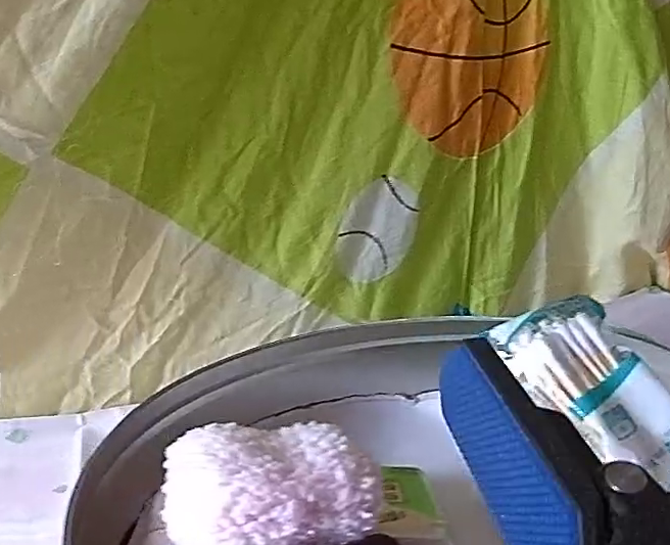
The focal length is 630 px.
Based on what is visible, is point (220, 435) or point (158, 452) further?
point (158, 452)

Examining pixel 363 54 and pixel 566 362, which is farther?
pixel 363 54

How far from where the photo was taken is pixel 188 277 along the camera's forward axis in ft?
1.296

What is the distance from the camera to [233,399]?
0.318 meters

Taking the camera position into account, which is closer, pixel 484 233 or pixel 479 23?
pixel 479 23

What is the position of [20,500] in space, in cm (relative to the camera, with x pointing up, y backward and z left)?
(-12.9, -29.2, 16.0)

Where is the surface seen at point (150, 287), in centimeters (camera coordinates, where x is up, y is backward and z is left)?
(-1.1, -38.8, 11.6)

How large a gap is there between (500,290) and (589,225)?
0.317 ft

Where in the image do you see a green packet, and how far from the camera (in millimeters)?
(409, 494), 246 millimeters

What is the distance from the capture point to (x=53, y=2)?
11.63 inches

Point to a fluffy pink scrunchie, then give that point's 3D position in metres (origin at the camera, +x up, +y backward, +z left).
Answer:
[271, 490], at (-0.063, -0.172, 0.016)

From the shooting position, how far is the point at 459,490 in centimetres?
29.2

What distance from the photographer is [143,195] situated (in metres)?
0.368

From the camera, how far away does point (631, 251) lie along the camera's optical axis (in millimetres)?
482

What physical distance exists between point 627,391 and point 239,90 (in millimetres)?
278

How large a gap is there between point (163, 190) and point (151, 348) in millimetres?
105

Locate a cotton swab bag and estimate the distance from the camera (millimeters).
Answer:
(622, 404), 227 millimeters

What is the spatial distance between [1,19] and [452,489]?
341 mm

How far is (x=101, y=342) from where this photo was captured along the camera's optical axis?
388 millimetres

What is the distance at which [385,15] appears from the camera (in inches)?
15.35
